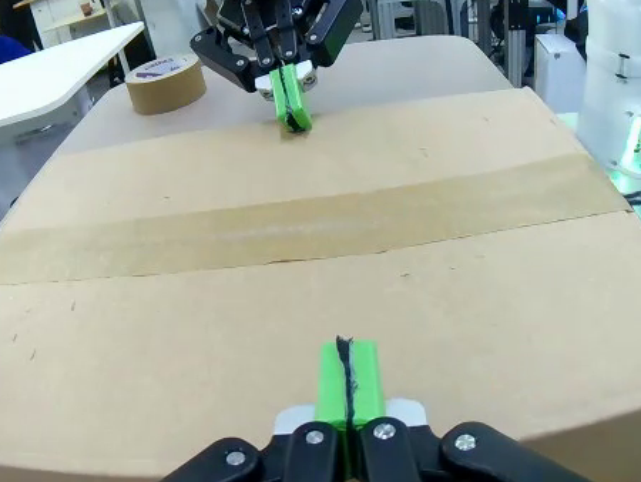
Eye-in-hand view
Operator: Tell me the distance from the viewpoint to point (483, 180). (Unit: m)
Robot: approx. 0.236 meters
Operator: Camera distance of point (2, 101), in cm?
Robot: approx. 93.7 centimeters
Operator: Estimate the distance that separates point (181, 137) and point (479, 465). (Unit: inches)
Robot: approx. 11.0 inches
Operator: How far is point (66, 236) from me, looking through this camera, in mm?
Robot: approx. 250 millimeters
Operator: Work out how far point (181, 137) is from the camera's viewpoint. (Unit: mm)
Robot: approx. 319 millimeters
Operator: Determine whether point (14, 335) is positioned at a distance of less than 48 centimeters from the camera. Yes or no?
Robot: yes
